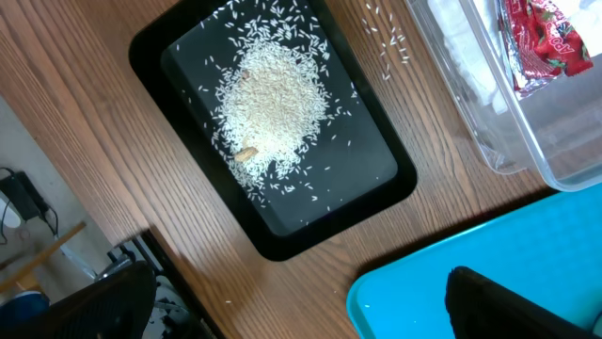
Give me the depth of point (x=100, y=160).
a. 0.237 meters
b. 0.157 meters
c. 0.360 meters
c
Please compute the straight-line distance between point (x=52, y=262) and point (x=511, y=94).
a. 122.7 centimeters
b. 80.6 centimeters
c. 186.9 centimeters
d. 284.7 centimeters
c
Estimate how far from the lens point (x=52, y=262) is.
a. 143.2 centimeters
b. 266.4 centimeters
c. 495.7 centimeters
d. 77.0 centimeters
a
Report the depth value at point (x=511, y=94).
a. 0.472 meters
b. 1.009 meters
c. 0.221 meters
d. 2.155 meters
c
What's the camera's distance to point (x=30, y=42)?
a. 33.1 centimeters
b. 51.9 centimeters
a
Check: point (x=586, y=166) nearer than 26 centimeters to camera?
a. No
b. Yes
a
